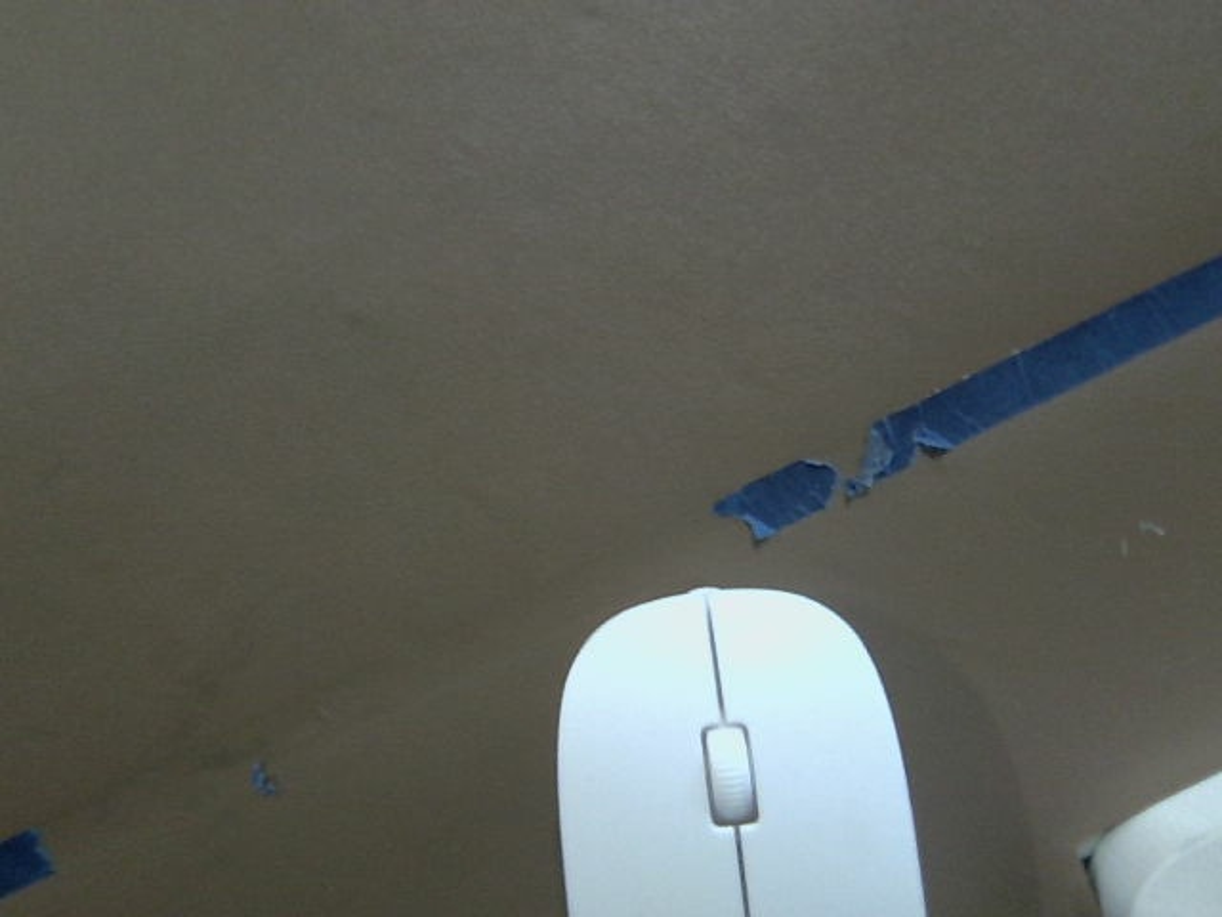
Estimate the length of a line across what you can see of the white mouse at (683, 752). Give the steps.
Real size ~ 5.4 cm
Opposite edges: (558, 752), (900, 752)
Size in pixels = 900 - 558 = 342 px
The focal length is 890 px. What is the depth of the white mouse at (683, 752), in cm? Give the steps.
Distance = focal length * real size / size in pixels = 890 * 5.4 / 342 = 14.1 cm
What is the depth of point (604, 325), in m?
0.157
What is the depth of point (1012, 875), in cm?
16.3
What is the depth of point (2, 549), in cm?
16.4
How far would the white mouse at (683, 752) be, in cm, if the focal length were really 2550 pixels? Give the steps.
Distance = focal length * real size / size in pixels = 2550 * 5.4 / 342 = 40.3 cm
